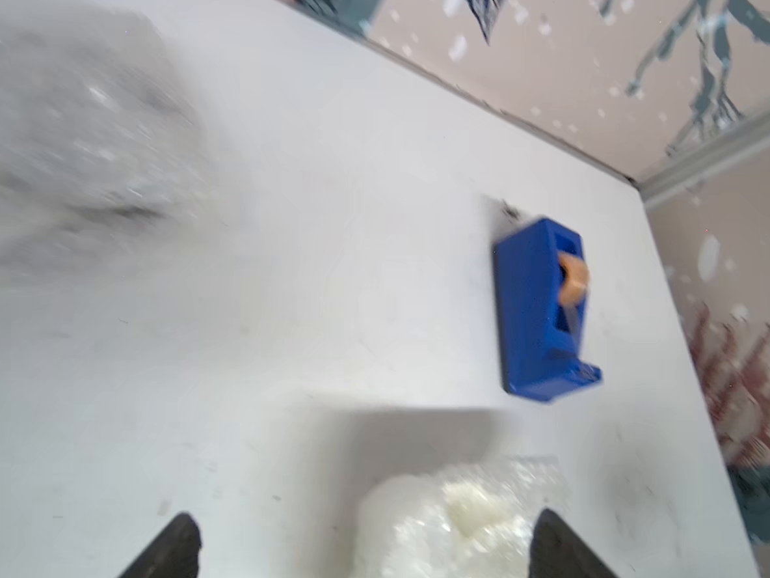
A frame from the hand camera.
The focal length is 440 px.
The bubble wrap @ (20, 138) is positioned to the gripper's left.
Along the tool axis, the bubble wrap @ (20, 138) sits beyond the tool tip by 8.3 in.
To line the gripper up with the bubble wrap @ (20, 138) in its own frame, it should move 8.1 in left and 1.7 in up.
